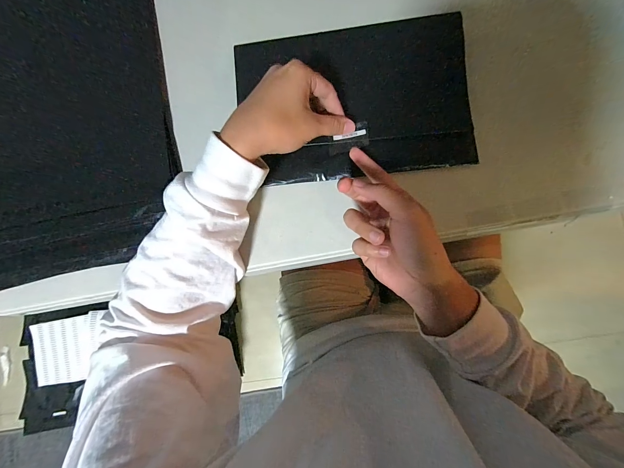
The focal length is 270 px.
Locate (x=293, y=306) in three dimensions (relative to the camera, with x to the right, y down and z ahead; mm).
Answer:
(-35, 137, 518)

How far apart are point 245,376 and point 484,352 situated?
3.243 ft

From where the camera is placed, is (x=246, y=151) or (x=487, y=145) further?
(x=487, y=145)

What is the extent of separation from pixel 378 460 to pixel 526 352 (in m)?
0.170

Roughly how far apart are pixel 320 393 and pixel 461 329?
0.187 metres

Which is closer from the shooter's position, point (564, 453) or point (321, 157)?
point (564, 453)

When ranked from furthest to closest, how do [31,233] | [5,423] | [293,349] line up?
[5,423], [293,349], [31,233]

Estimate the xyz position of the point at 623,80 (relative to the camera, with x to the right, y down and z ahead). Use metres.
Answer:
(0.349, -0.172, 0.306)

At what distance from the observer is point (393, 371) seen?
1.102ft

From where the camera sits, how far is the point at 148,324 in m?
0.272

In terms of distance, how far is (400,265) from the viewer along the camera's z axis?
25.6 centimetres

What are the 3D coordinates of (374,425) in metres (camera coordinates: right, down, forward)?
(0.062, 0.192, 0.274)

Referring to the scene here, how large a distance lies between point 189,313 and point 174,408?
0.298 ft

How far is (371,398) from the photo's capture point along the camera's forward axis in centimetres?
30.8

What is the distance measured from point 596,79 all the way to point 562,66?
0.037 m

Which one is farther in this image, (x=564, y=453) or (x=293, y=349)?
(x=293, y=349)

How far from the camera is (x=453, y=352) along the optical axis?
27.3 centimetres

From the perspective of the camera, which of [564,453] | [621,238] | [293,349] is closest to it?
[564,453]

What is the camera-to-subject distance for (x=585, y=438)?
24.8cm

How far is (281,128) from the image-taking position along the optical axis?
26.0 centimetres

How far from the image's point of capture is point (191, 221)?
26.0 cm

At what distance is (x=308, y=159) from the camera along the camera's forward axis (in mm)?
331

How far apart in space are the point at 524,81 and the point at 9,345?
186.5cm
